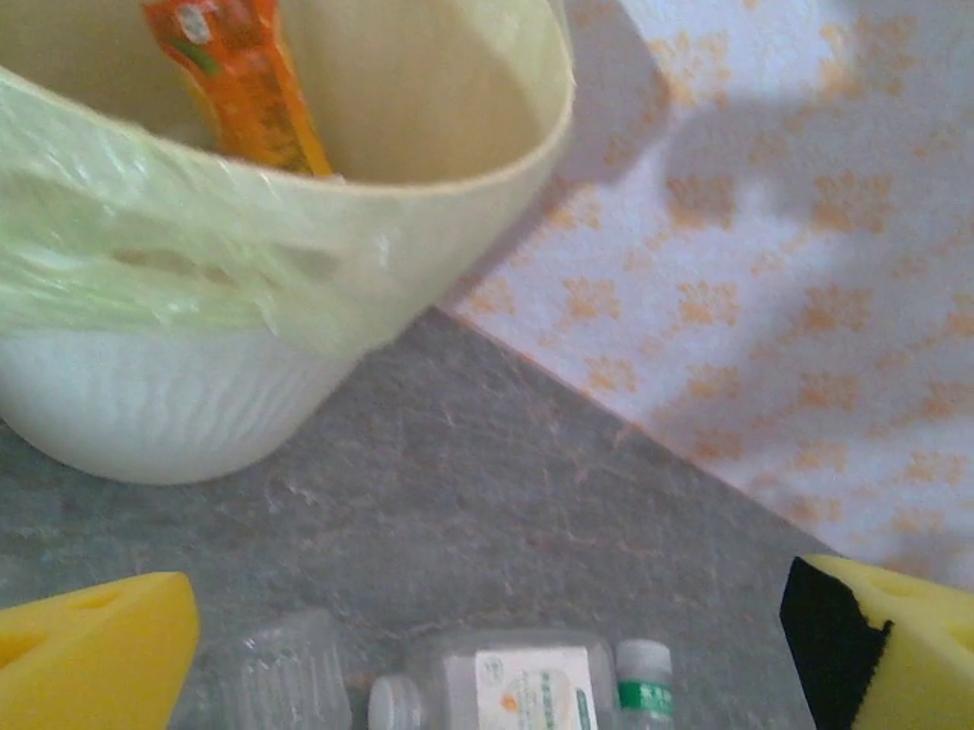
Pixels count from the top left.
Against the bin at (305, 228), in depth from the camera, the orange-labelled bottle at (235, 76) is farther.
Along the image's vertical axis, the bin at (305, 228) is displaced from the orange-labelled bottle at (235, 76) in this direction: down.
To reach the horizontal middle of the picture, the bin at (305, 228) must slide right.
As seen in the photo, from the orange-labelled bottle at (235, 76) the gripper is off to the right.
